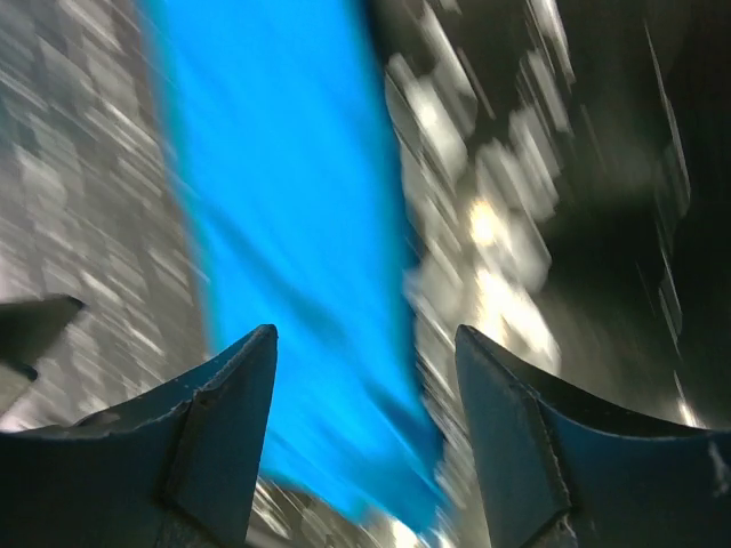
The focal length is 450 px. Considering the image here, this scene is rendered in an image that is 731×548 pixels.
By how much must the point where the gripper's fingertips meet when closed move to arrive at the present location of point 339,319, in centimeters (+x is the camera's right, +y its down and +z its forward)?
(-1.4, 0.1, 7.7)

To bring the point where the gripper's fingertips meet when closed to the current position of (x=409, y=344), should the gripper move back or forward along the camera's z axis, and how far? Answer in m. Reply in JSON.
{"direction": "forward", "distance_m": 0.062}

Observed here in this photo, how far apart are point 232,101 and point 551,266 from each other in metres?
0.174

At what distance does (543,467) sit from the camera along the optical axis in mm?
77

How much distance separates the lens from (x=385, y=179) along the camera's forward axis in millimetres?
196

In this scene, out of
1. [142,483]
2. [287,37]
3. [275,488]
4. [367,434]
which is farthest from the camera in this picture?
[275,488]

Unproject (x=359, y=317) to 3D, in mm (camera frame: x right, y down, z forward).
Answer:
(-5, 19, 220)

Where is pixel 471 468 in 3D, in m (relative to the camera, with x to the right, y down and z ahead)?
(0.047, 0.089, 0.208)

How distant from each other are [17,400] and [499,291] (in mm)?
209

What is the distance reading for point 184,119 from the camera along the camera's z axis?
258mm

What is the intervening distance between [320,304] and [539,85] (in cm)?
14.0

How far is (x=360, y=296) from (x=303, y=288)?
1.44 inches

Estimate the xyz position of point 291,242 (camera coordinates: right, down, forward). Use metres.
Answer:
(-0.041, -0.019, 0.233)

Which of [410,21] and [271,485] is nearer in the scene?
[410,21]

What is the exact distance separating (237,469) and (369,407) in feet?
0.418

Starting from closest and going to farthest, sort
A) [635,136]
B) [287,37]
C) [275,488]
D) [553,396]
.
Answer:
[553,396] → [635,136] → [287,37] → [275,488]

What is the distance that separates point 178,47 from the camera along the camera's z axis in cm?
24.3

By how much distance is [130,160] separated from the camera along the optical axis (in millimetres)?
318

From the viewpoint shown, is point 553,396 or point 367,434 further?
point 367,434

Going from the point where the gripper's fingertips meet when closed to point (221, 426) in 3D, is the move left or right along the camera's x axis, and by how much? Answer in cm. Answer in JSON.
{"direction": "left", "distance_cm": 3.0}

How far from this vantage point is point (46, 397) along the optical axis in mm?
562

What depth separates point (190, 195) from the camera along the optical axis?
281mm

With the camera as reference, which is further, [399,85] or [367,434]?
[367,434]

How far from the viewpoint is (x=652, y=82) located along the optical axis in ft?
0.445

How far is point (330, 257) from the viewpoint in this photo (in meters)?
0.220

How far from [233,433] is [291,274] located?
141 millimetres

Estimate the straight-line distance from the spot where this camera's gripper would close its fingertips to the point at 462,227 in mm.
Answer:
66
